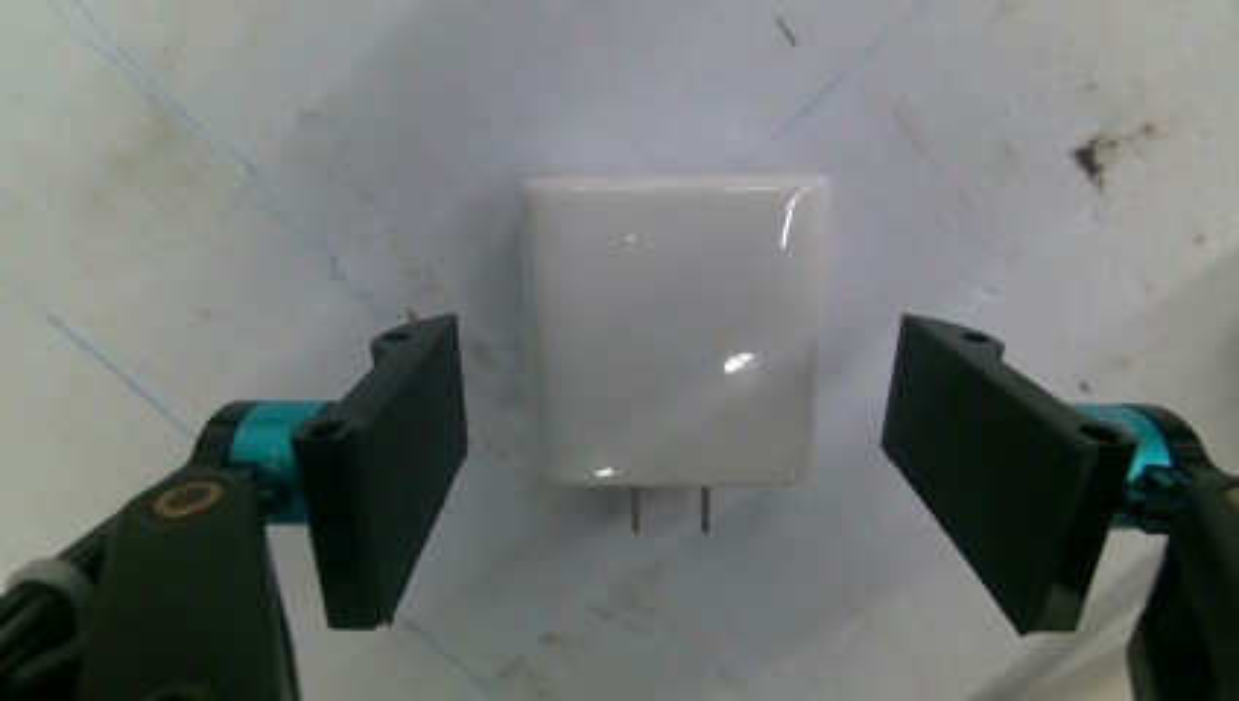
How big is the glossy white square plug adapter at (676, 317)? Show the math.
Actual size: about 4.6 cm
Edges: (676, 179), (676, 483)
Apparent size = 483 - 179 = 304 px
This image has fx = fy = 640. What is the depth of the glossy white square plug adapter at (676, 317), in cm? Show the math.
Depth = focal length * actual size / apparent size = 640 * 4.6 / 304 = 9.7 cm
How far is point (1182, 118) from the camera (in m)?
0.107
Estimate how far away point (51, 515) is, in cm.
14.3
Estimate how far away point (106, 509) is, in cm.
14.2
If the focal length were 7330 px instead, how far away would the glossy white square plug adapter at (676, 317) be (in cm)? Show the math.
Depth = focal length * actual size / apparent size = 7330 * 4.6 / 304 = 110.9 cm
